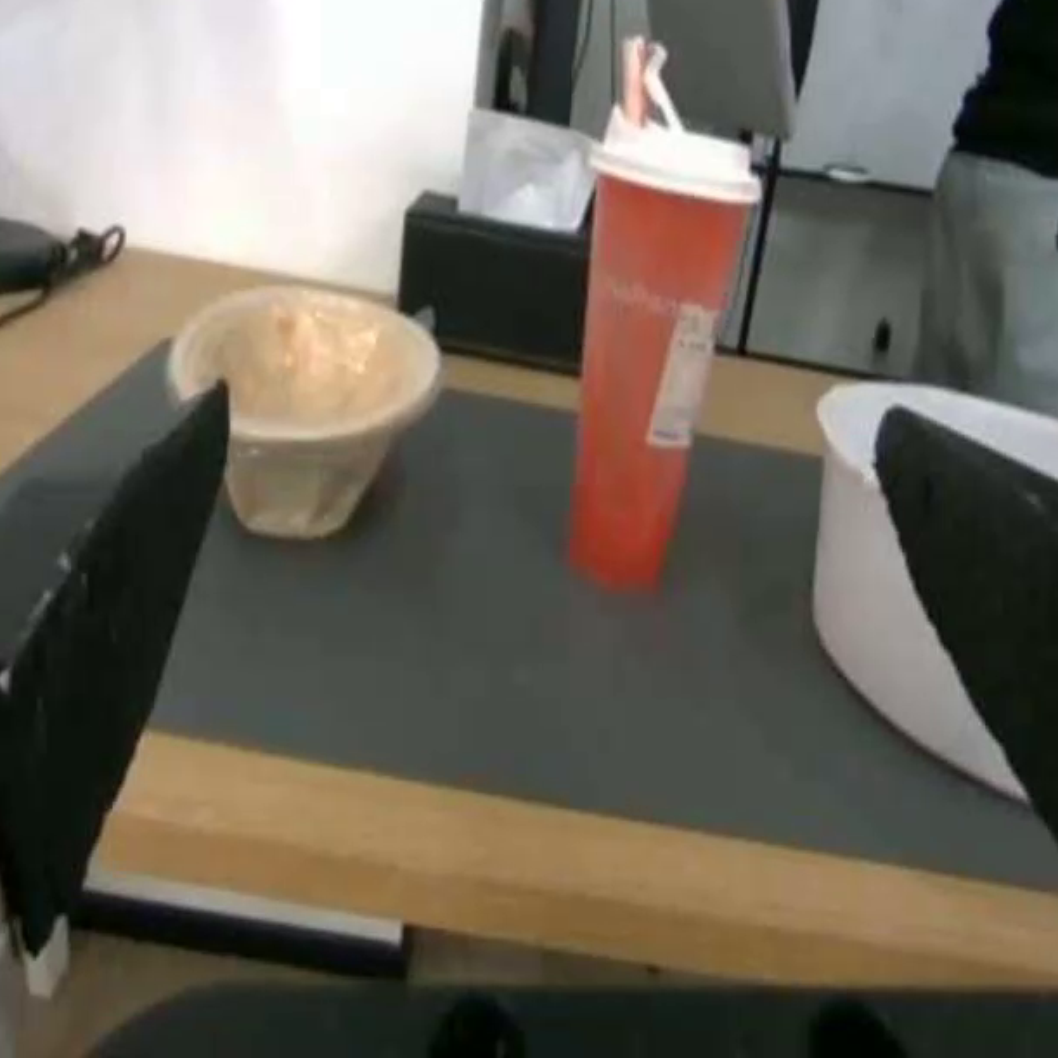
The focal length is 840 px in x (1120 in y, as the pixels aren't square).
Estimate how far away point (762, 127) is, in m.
1.844
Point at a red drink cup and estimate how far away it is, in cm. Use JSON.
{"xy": [674, 189], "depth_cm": 40.2}
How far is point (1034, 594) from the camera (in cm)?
9.2
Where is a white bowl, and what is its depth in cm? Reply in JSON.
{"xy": [328, 371], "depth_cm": 56.3}
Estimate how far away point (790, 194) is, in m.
2.842
